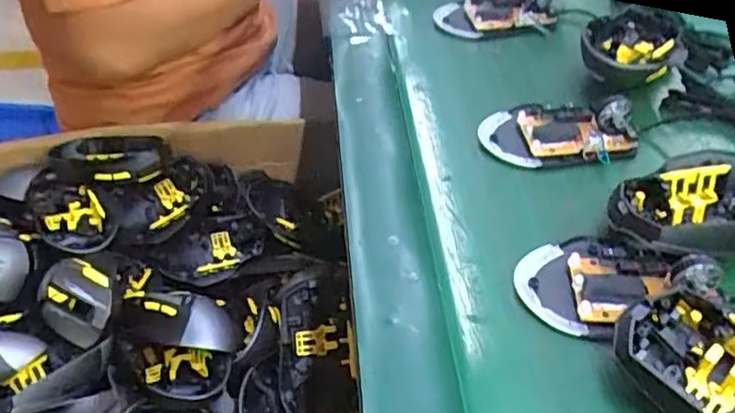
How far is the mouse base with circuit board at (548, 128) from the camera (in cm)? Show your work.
Opposite edges: (478, 142), (634, 127)
Physical size ≈ 11.3 cm
Apparent size = √((634 - 478)² + (142 - 127)²) = 157 px
Focal length ≈ 650 px
Distance from the camera = focal length × physical size / apparent size = 650 × 11.3 / 157 = 46.8 cm
